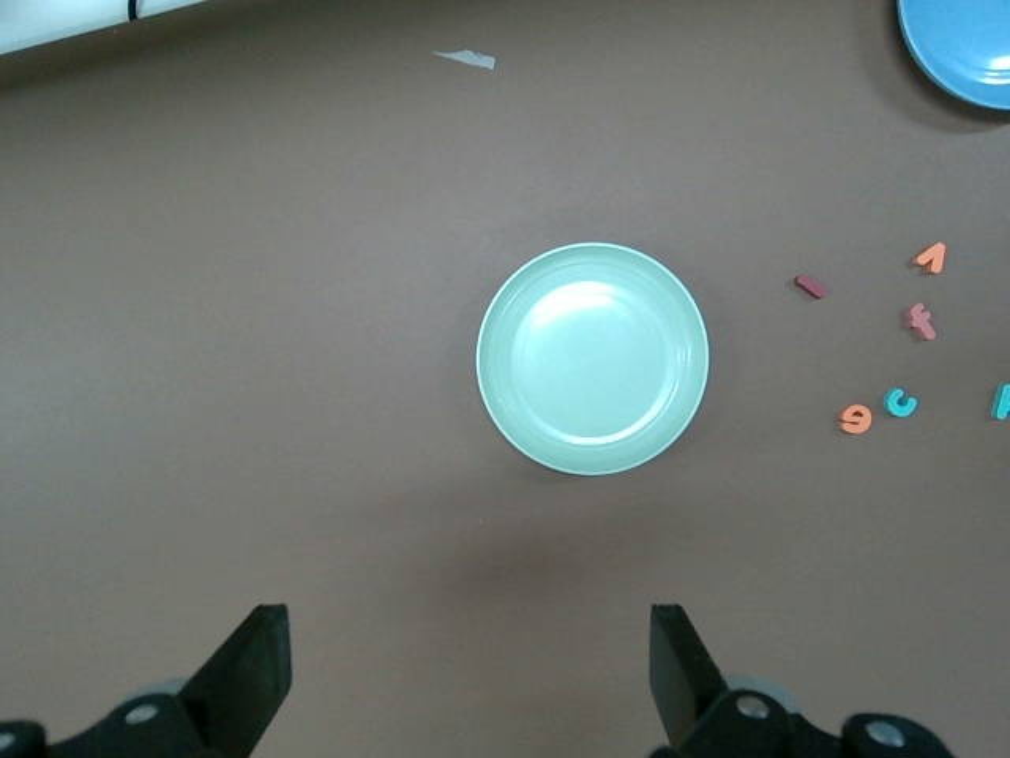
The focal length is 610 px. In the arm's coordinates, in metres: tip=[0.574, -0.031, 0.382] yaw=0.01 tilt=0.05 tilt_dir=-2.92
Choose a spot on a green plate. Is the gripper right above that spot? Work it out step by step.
Green plate: pixel (594, 340)
Where the gripper would land: (520, 414)
Gap right in the image ≈ 0.065 m
Gap up in the image ≈ 0.063 m
Image right, in the arm's axes = (cos(yaw), sin(yaw)) = (cos(0.01), sin(0.01)) = (1.000, 0.010)
Image up, in the arm's axes = (-sin(yaw), cos(yaw)) = (-0.010, 1.000)
Move = gap right * image right + gap up * image up = 0.065 * (1.000, 0.010) + 0.063 * (-0.010, 1.000) = (0.064, 0.064) m
Target = tip + move = (0.574, -0.031) + (0.064, 0.064) = (0.638, 0.033) m
Distance to move = sqrt(0.064^2 + 0.064^2) = 0.091 m
Lined up (within 0.02 m)? 0.091 >= 0.02, so no
